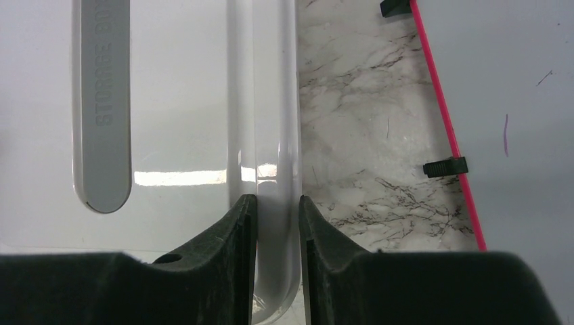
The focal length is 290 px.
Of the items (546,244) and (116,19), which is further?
(546,244)

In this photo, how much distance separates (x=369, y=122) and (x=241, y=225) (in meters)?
0.214

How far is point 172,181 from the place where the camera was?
15.6cm

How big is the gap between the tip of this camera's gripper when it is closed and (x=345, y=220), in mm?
154

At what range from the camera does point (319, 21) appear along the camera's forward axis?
296mm

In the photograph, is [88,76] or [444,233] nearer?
[88,76]

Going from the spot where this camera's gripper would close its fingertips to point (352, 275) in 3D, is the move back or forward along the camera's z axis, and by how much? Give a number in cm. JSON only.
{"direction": "back", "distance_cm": 11.5}

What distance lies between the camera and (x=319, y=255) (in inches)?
2.89

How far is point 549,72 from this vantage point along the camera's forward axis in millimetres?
182

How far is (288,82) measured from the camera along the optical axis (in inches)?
5.67

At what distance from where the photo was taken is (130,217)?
16.1cm

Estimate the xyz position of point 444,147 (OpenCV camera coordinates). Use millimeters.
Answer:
(142, -16, 267)

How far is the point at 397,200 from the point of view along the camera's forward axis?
275mm

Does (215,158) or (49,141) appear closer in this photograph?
(215,158)

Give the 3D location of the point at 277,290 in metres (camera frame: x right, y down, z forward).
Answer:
(-0.006, 0.062, 0.144)

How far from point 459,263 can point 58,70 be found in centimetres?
22.0

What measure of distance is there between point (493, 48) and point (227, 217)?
0.218 m

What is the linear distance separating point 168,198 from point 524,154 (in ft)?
0.756

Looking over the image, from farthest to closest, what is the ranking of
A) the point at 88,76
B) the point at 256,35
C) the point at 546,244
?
the point at 546,244 > the point at 88,76 > the point at 256,35

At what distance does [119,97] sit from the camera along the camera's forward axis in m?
0.163

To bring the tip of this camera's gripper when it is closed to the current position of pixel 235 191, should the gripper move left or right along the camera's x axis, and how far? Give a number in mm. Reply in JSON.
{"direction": "left", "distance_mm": 22}

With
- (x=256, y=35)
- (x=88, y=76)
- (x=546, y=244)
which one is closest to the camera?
(x=256, y=35)

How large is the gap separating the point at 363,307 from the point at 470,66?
0.246 meters

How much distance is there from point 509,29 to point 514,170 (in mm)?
97

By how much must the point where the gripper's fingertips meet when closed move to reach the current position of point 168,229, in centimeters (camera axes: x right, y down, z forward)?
(-5.9, 1.6, 0.7)

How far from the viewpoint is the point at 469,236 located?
26.1 cm

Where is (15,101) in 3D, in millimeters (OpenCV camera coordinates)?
(-168, -39, 179)
